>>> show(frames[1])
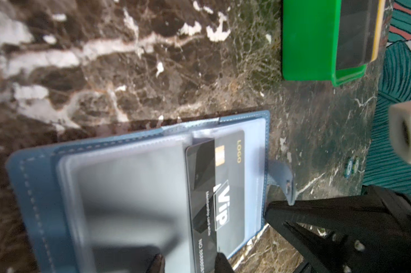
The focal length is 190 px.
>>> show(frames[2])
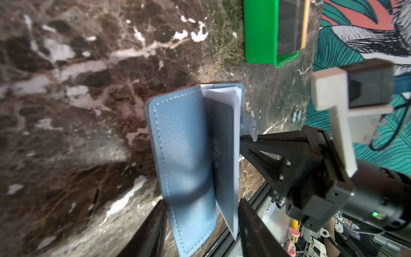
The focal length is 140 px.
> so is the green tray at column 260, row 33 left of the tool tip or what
No.
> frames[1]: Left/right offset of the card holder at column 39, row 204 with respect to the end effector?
Left: 51 mm.
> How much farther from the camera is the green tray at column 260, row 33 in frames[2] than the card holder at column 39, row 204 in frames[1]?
93 mm.
